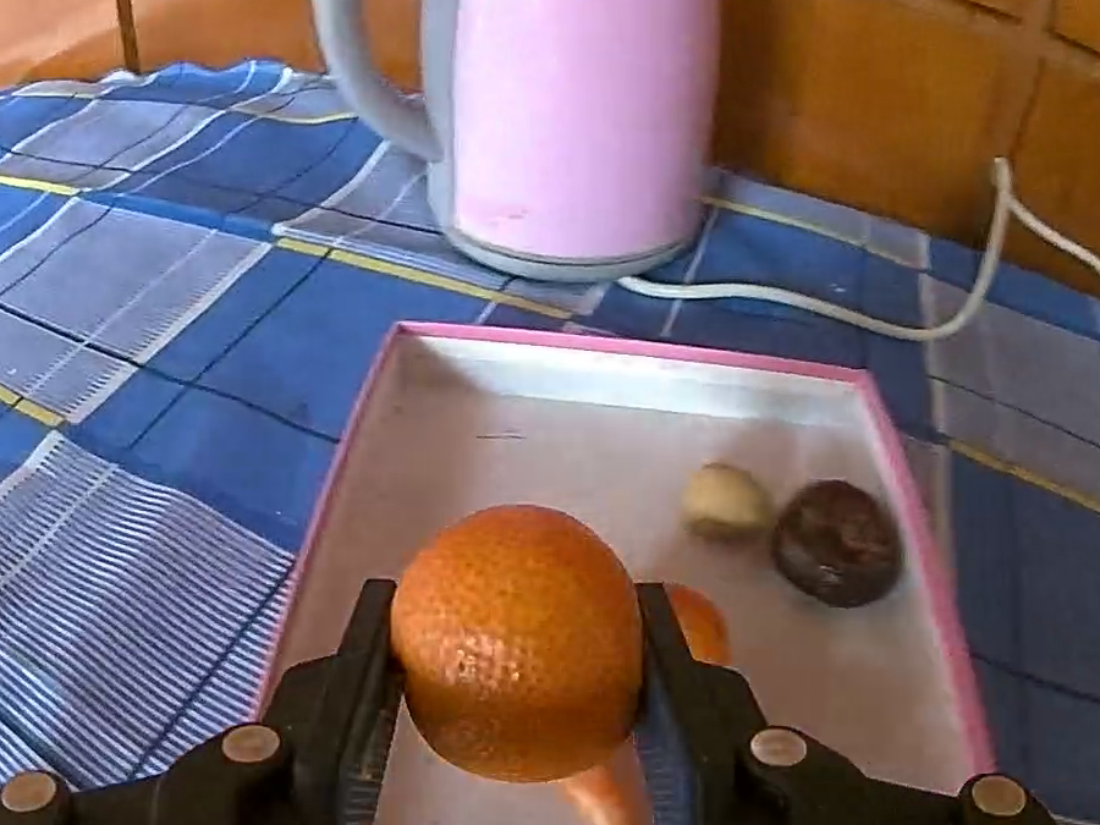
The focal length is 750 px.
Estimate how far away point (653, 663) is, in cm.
9.6
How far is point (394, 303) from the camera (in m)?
0.35
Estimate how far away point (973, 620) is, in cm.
22.5
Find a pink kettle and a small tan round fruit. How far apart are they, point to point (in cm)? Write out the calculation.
Pink kettle: at (560, 122), depth ≈ 31.4 cm
Small tan round fruit: at (722, 502), depth ≈ 23.7 cm
Offset across the image ≈ 16.2 cm
Depth offset = 31.4 - 23.7 = 7.7 cm
Straight-line distance = sqrt(offset across the image^2 + depth offset^2) = sqrt(16.2^2 + 7.7^2) = 17.9 cm
